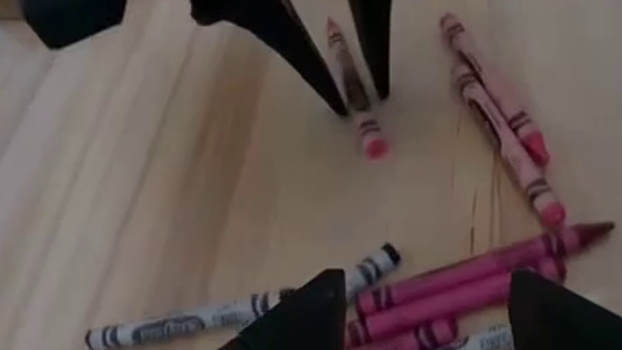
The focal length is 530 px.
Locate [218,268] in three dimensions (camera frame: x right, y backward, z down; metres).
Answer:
(-0.036, -0.217, 0.038)

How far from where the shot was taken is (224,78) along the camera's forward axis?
0.283 metres

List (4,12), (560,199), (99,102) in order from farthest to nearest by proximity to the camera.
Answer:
(4,12)
(99,102)
(560,199)

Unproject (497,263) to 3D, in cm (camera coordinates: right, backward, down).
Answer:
(6.3, -17.1, 3.0)

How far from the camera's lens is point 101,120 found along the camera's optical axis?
29.6 centimetres

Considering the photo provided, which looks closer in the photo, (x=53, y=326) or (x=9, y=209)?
(x=53, y=326)

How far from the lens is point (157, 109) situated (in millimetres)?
287

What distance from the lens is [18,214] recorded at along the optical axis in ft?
0.903

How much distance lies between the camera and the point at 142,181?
260mm

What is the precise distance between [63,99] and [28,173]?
50mm

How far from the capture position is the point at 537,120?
205 millimetres

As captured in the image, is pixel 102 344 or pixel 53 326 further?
pixel 53 326

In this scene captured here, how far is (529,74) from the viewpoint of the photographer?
0.720ft

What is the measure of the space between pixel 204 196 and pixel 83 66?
14.2 cm

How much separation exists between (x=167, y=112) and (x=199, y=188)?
5.7 centimetres

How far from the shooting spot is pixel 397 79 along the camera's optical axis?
9.56 inches

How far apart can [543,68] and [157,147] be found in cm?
18.3

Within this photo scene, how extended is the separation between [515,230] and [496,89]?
2.51 inches

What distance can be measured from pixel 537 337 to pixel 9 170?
288 millimetres

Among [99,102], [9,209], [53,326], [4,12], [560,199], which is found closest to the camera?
[560,199]

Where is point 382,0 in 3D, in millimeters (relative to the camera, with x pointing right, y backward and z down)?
(28, -204, -66)

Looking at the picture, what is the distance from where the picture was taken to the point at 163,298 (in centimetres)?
21.8

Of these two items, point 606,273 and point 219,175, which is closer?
point 606,273
